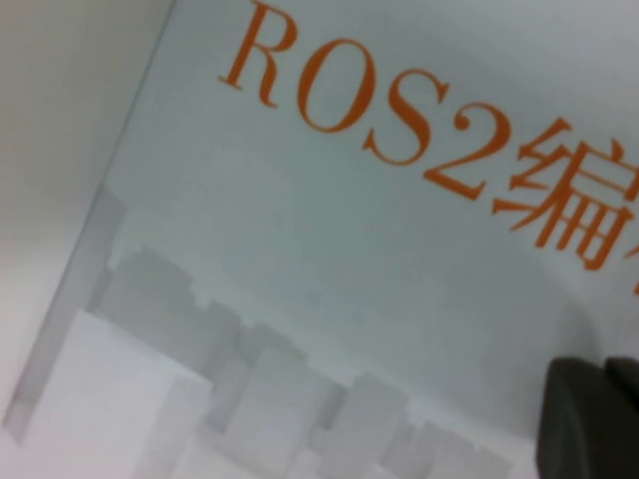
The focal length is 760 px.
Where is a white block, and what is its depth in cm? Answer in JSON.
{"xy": [370, 417], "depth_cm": 13.4}
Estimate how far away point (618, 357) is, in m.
0.12
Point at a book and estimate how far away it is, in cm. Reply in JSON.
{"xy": [384, 195], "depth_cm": 13.3}
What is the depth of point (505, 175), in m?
0.13
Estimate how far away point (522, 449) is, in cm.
12.6
